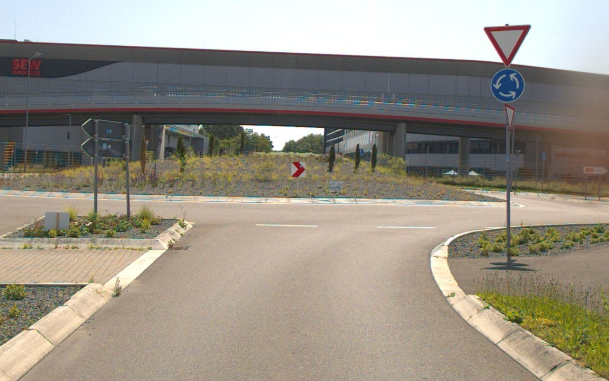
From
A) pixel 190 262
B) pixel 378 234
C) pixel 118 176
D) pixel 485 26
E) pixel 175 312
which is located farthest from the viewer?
pixel 118 176

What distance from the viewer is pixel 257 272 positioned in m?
10.4

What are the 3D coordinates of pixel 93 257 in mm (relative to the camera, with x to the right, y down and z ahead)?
(-3199, 967, 11365)

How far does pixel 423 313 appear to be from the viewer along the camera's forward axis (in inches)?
308

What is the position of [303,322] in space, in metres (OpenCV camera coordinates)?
(-0.01, 1.20, 7.23)

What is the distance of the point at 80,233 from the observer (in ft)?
43.6

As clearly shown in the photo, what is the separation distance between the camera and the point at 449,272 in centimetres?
1077

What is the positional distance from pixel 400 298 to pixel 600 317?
239 centimetres

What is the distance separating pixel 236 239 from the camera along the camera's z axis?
14.4m

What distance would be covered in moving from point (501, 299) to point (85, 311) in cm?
417

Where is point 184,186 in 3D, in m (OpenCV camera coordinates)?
(-4.52, -0.16, 28.24)

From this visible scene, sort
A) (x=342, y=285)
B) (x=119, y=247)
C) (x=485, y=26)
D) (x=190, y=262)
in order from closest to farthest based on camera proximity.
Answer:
1. (x=342, y=285)
2. (x=190, y=262)
3. (x=119, y=247)
4. (x=485, y=26)

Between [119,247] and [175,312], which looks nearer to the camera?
[175,312]

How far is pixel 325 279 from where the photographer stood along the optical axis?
32.1 ft

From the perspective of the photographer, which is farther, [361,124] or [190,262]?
[361,124]

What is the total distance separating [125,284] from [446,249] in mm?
6033

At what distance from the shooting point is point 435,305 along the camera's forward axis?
8230mm

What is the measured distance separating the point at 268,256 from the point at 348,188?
17.3 metres

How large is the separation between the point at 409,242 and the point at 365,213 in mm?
7265

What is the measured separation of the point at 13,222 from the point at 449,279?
10.6 meters

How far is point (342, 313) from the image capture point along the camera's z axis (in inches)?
304

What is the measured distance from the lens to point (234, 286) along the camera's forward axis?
9.27m

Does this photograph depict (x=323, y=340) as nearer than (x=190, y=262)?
Yes
